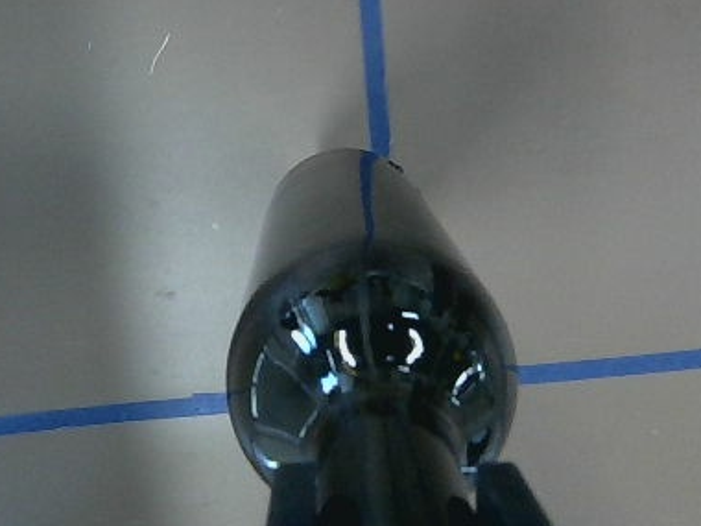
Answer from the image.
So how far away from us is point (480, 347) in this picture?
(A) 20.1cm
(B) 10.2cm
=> (A)
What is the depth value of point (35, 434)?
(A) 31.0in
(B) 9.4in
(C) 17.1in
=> (C)
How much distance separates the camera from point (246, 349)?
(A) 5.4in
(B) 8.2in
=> (B)
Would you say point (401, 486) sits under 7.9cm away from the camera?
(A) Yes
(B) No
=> (B)
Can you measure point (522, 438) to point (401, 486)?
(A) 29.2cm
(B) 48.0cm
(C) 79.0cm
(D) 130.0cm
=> (A)
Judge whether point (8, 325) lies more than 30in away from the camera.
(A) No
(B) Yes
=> (A)
